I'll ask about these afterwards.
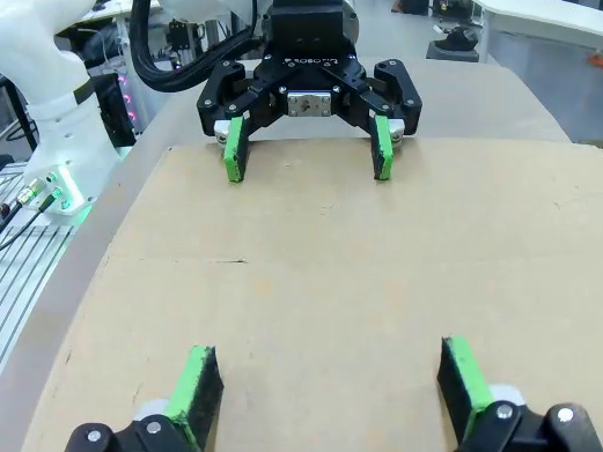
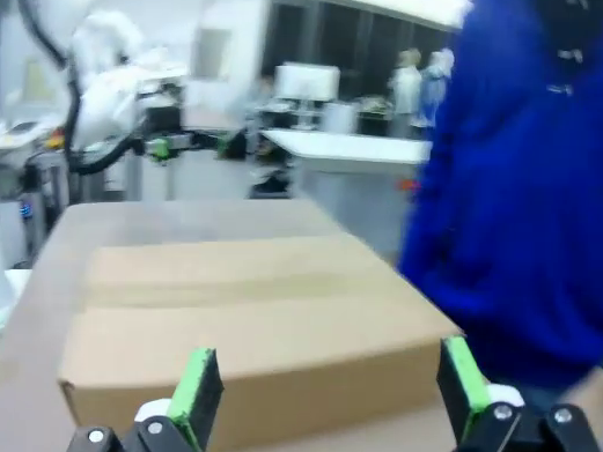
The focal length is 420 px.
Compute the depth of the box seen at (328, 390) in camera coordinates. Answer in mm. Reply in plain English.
Along the camera's viewing axis, the box seen at (328, 390) is 341 millimeters out.

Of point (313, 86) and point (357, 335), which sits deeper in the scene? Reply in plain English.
Given point (313, 86) and point (357, 335), the farther one from the lens is point (313, 86).

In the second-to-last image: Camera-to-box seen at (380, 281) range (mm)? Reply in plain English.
The box seen at (380, 281) appears at a camera distance of 184 millimeters.

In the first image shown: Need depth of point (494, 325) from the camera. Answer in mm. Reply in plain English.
The depth of point (494, 325) is 162 millimeters.

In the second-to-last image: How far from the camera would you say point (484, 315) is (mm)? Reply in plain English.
The distance from the camera to point (484, 315) comes out to 166 millimeters.

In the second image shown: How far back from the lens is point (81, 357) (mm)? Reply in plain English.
The distance from the camera to point (81, 357) is 276 millimeters.

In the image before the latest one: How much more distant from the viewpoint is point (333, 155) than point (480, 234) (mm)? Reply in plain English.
Relative to the camera, point (333, 155) is deeper than point (480, 234) by 66 millimeters.

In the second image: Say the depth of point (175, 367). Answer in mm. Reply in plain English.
Point (175, 367) sits 293 millimeters from the camera.

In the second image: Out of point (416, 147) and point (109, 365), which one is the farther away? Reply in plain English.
Between point (416, 147) and point (109, 365), the one lying at greater depth is point (416, 147).

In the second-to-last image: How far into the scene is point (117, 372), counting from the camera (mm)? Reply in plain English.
The depth of point (117, 372) is 147 millimeters.

